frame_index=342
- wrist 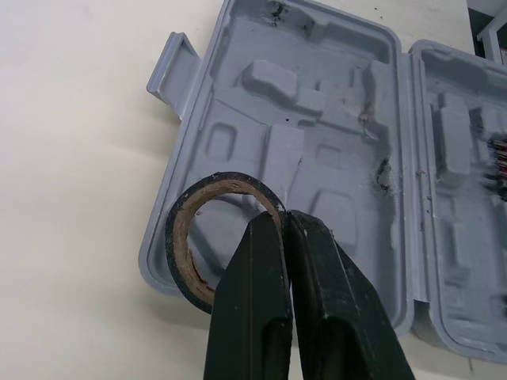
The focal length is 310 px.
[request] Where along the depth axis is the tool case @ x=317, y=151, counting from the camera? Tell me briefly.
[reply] It's about 17.3 centimetres away.
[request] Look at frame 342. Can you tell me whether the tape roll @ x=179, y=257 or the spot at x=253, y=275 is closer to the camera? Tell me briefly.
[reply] The spot at x=253, y=275 is in front.
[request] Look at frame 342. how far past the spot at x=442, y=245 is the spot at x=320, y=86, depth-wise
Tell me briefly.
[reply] 2.9 centimetres behind.
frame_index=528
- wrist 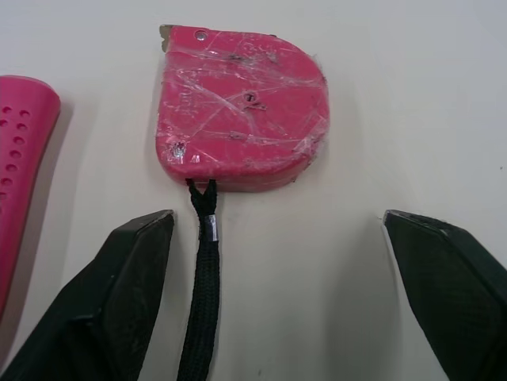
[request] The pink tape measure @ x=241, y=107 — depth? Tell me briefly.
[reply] Around 10.4 centimetres.
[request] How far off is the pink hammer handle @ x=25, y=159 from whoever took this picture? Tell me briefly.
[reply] Estimated at 9.5 centimetres.
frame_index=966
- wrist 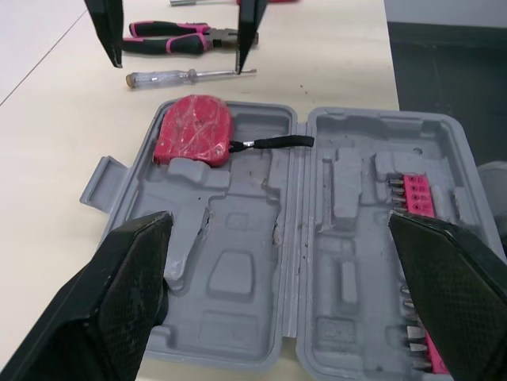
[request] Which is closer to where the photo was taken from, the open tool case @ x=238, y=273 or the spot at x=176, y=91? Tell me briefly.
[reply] Should be the open tool case @ x=238, y=273.
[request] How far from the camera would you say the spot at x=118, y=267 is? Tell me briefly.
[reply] Around 6.3 centimetres.
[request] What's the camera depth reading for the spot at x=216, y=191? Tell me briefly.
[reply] 22.9 centimetres, roughly.
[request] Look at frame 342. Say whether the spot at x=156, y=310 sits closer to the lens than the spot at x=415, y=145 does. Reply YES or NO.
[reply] YES.
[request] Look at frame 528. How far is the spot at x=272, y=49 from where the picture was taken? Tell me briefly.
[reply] It's about 11.4 centimetres away.
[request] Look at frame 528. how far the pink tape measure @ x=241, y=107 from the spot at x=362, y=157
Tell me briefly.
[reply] Roughly 4.9 centimetres in a straight line.
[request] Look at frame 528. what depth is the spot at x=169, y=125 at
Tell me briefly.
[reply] 10.0 centimetres or so.
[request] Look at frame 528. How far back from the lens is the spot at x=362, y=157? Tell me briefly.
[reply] It's 11.6 centimetres away.
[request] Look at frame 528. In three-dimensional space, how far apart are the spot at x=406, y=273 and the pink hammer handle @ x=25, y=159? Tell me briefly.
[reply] Best guess: 12.0 centimetres.
